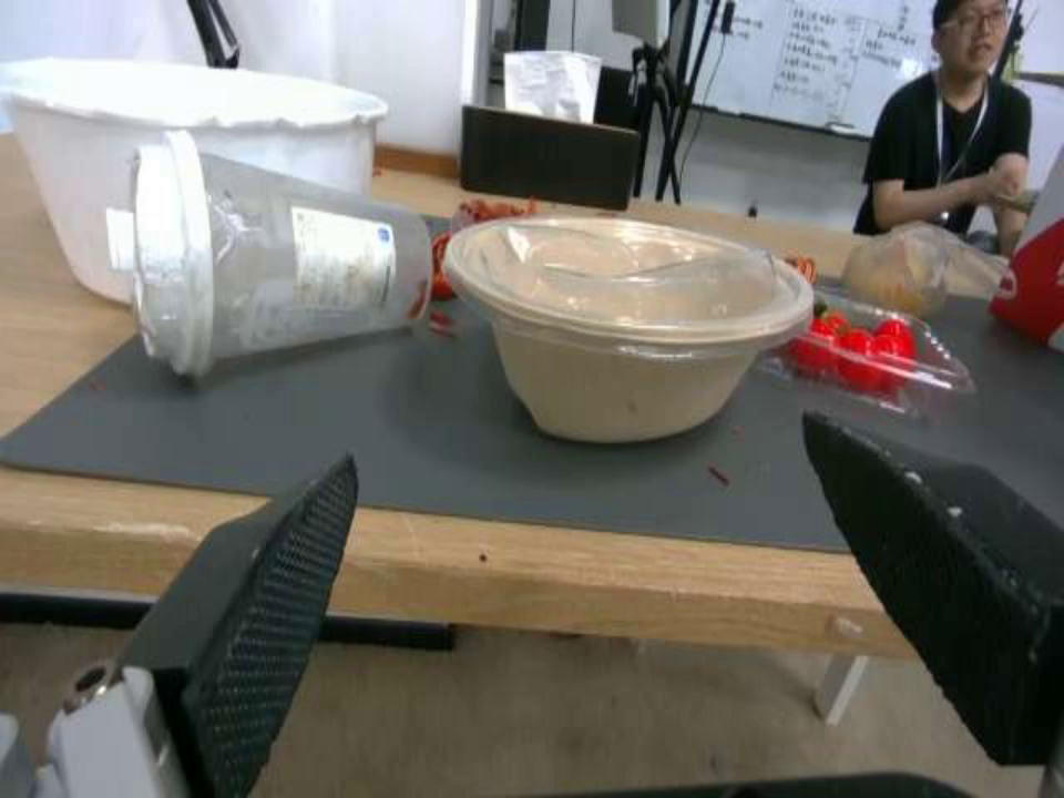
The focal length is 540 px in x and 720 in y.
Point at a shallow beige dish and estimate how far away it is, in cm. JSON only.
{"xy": [589, 345], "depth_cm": 22.2}
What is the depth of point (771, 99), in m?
2.527
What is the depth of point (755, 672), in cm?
121.4
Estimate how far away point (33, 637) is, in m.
1.077
